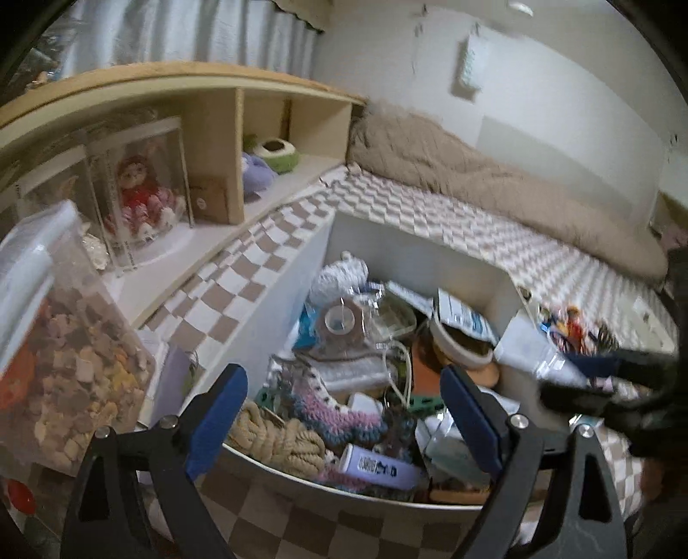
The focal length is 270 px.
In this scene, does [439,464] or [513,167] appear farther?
[513,167]

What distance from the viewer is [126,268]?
0.987ft

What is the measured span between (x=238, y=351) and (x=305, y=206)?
0.501 m

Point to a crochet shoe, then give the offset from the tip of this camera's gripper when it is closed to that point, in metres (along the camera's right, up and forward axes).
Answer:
[336,409], offset (-0.004, -0.056, 0.065)

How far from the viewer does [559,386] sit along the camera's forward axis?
3.88 inches

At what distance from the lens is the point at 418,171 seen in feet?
2.929

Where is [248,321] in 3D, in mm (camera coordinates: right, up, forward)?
(-60, -17, 164)

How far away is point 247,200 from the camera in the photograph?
0.532 metres

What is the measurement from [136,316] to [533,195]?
1329 mm

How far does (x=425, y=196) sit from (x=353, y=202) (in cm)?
34.9

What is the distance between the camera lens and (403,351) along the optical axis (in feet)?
0.878

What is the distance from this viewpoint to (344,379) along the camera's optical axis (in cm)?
21.8

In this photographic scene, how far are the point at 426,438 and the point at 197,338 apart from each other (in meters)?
0.263

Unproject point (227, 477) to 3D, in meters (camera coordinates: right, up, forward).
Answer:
(-0.097, -0.157, 0.171)

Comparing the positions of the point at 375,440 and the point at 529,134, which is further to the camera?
the point at 529,134

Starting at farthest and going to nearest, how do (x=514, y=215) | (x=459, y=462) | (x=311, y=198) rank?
(x=514, y=215) → (x=311, y=198) → (x=459, y=462)

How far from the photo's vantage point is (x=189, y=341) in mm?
269

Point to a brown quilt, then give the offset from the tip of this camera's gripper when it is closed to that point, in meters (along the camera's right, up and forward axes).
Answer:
(473, 172), offset (0.546, 0.538, 0.774)

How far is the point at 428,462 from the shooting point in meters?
0.170
